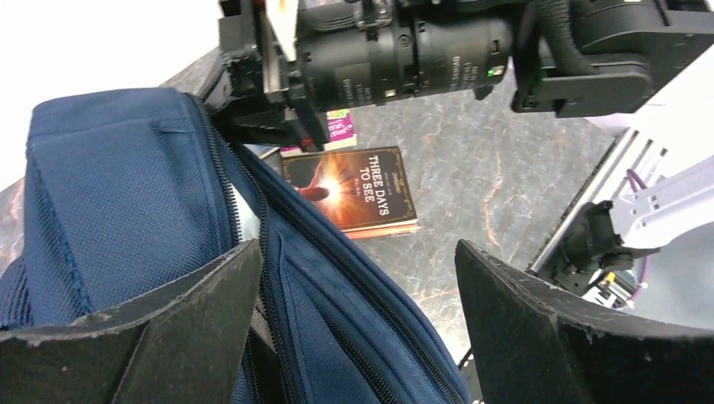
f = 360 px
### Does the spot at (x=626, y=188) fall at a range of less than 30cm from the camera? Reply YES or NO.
NO

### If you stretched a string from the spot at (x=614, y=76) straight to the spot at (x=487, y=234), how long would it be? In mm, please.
Approximately 459mm.

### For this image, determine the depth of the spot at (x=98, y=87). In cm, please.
60.9cm.

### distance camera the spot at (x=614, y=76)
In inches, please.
6.6in or so.

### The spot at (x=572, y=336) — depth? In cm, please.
Depth: 6.6cm.

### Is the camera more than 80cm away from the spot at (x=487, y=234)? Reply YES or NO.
NO

